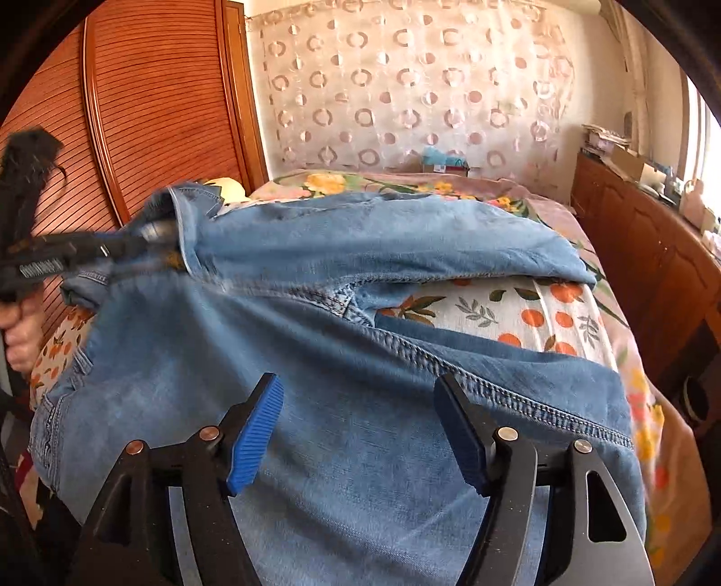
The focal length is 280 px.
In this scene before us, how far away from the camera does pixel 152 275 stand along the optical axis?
17.6cm

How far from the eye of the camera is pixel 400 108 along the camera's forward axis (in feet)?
4.858

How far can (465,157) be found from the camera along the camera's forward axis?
5.199 ft

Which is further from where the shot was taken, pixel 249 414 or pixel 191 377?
pixel 191 377

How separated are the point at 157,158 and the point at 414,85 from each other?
1.523m

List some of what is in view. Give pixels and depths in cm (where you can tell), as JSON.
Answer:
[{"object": "bed", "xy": [495, 310]}, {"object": "pants", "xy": [360, 360], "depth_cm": 15.5}, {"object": "orange-print sheet", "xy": [517, 315]}, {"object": "patterned curtain", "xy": [405, 90], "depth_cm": 138.2}, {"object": "wooden wardrobe", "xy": [149, 104]}, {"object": "low cabinet", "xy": [653, 252]}]

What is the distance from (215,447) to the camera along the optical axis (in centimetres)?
6.8

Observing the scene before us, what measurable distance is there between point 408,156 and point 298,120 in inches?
32.66

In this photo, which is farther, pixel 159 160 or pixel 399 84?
pixel 399 84

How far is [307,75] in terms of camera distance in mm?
1414

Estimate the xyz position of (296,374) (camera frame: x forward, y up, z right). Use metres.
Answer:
(0.156, -0.037, -0.035)

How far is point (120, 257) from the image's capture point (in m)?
0.181

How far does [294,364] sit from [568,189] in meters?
2.130

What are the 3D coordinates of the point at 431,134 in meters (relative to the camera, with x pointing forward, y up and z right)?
(1.562, 1.148, 0.478)

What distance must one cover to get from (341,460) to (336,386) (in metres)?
0.041

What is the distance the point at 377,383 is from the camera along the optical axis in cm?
15.0

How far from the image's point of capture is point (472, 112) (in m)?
1.370

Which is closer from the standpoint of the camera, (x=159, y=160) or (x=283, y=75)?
(x=159, y=160)
